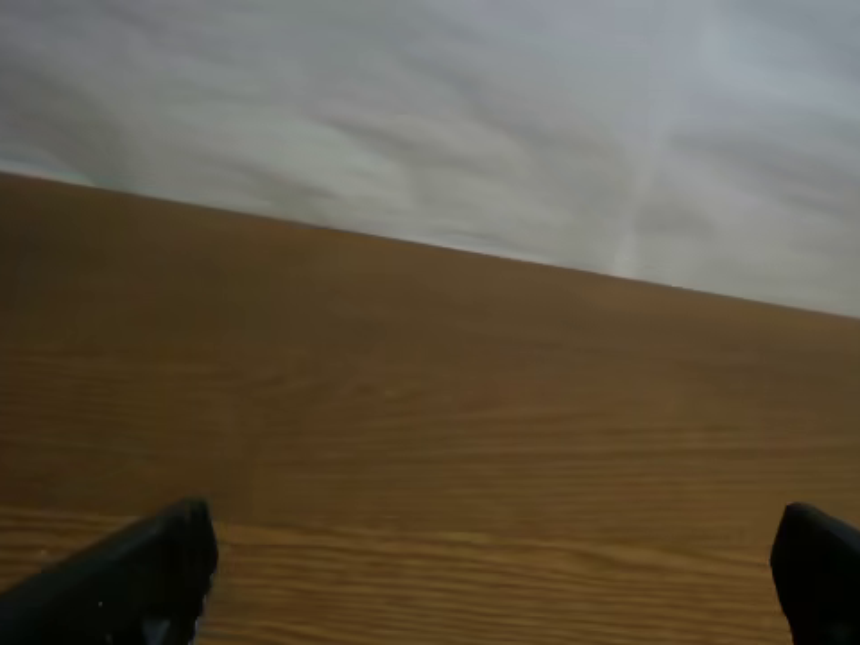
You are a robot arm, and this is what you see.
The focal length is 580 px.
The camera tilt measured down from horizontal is 30°.
